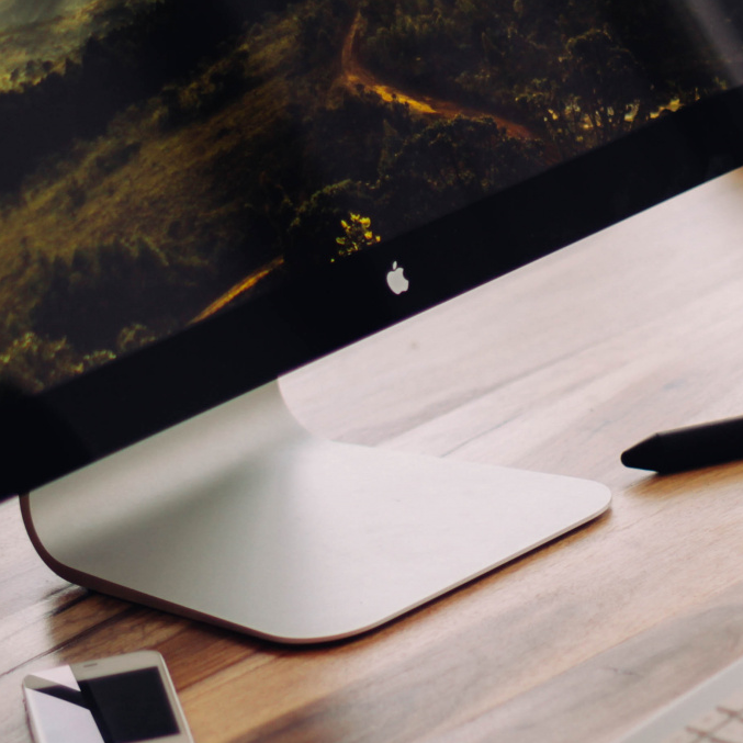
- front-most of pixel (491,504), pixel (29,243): pixel (29,243)
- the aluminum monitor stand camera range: 97.9cm
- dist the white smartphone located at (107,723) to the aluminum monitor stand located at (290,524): 14.9cm
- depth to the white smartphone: 86.1cm
